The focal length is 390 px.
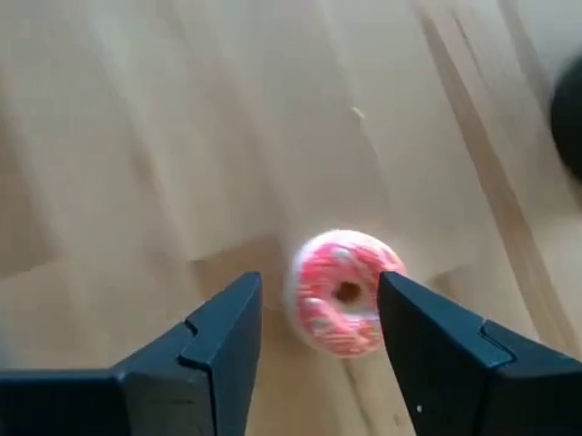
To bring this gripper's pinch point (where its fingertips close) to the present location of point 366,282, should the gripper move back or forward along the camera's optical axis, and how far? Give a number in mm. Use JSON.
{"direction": "forward", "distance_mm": 37}

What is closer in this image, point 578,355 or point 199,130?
point 199,130

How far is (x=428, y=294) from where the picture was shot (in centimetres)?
8.8

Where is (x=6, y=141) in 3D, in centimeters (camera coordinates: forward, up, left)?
(14.7, 2.9, 10.8)

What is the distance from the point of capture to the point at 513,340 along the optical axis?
66mm

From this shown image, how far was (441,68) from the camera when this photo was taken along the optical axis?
0.181 metres

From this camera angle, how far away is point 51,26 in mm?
153

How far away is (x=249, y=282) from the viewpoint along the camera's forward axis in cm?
9.7

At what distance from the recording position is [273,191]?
16.3 cm

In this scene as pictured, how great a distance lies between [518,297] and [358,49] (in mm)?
134

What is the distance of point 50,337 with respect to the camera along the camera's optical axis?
144mm

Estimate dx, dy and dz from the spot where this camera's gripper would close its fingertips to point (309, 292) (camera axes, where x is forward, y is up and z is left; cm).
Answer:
(3.3, -0.8, 0.3)

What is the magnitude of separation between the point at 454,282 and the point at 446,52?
4.16 inches

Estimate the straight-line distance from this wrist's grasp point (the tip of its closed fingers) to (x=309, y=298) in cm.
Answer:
3.5

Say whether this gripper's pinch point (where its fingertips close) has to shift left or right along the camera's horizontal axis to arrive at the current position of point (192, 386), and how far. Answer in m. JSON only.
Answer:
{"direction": "left", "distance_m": 0.023}

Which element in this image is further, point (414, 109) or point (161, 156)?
point (414, 109)

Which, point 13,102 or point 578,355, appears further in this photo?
point 578,355

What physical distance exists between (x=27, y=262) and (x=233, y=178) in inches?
3.27

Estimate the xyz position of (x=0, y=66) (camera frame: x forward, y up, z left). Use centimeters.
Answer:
(14.9, 5.8, 11.1)

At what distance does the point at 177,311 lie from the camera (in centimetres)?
15.3

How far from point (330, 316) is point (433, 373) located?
2.75 inches

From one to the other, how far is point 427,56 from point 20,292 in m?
0.195

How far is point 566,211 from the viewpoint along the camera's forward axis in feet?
0.614

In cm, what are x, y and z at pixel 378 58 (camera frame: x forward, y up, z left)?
(17.6, 7.1, -3.9)

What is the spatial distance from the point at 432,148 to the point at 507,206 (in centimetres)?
4.5
